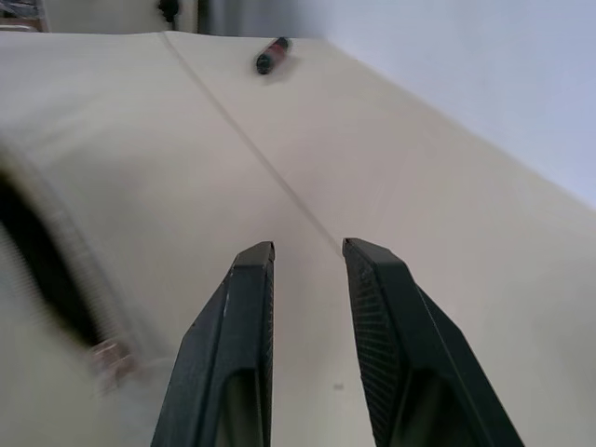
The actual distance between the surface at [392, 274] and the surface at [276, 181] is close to 13.8 in.
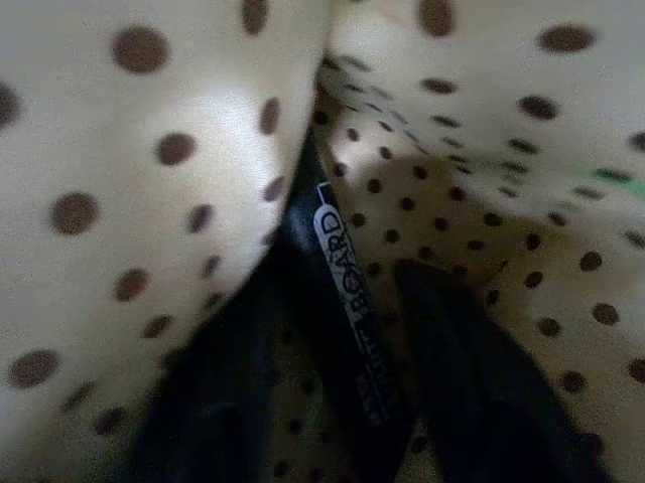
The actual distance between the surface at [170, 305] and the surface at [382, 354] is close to 2.0 in.
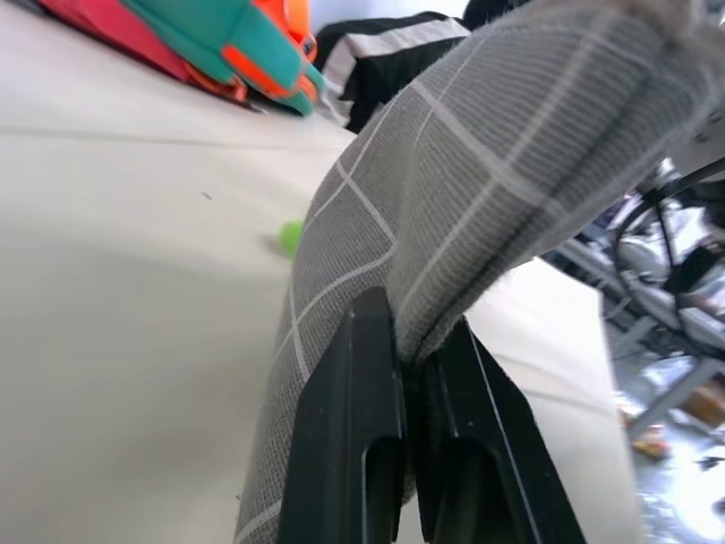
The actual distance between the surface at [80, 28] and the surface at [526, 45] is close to 21.7 in.
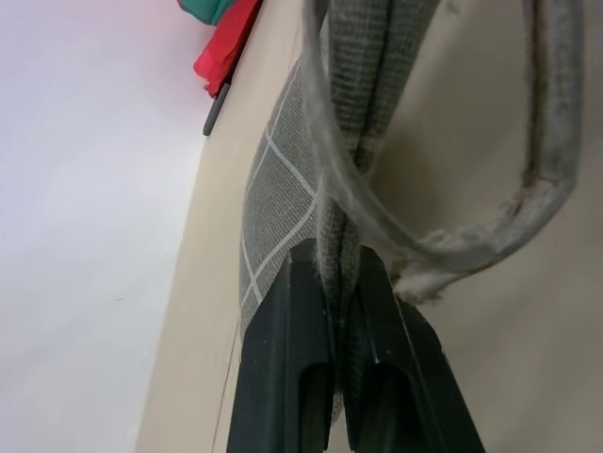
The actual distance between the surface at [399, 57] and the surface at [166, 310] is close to 23.1 in.
